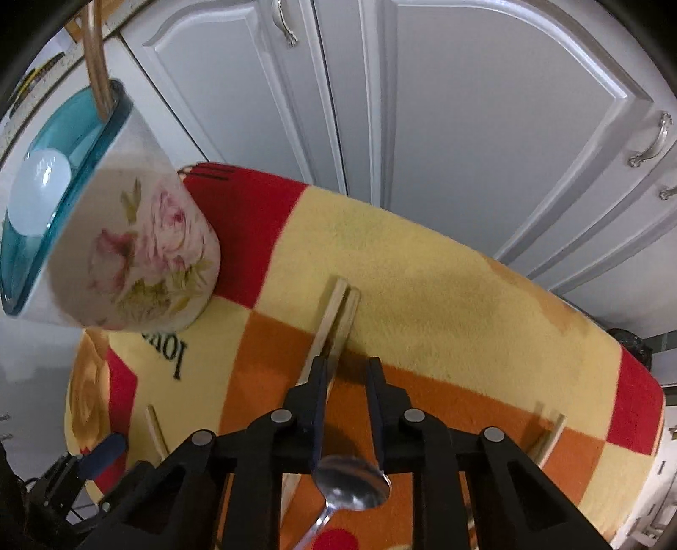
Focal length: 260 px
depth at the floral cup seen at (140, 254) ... 8 centimeters
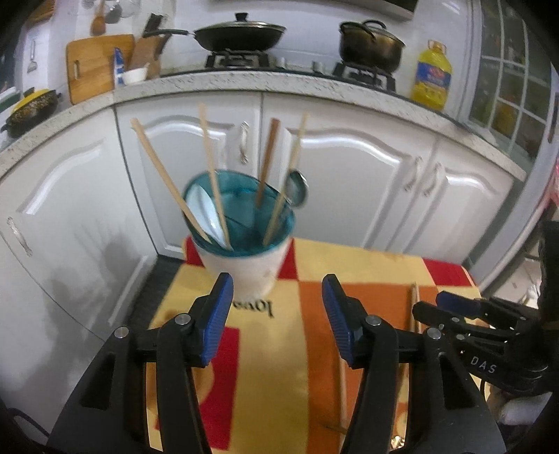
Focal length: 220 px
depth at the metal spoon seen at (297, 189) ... 23 centimeters
